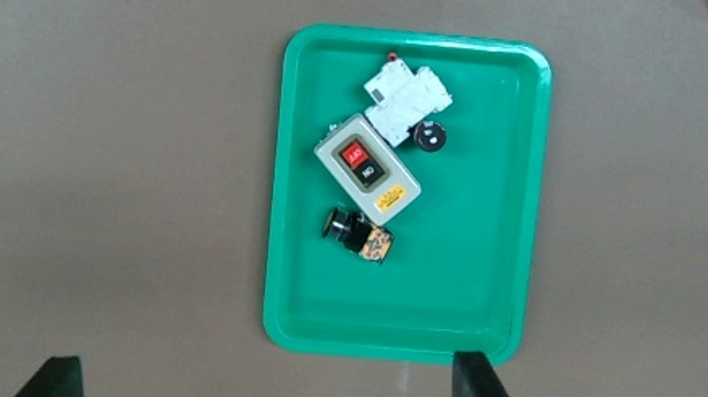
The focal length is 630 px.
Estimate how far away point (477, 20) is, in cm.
63.0
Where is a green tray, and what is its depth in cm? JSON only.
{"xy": [446, 292], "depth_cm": 65.3}
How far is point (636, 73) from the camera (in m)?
0.636
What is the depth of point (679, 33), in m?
0.632
